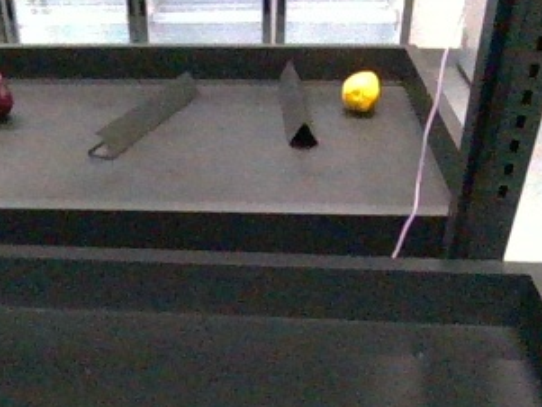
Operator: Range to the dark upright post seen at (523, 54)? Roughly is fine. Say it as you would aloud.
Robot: seventy centimetres
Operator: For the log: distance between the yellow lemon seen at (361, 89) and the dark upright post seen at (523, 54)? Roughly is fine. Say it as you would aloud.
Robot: sixty-nine centimetres
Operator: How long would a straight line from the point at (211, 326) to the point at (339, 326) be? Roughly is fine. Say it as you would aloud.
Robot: fourteen centimetres
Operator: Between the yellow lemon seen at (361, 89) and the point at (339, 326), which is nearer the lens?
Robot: the point at (339, 326)
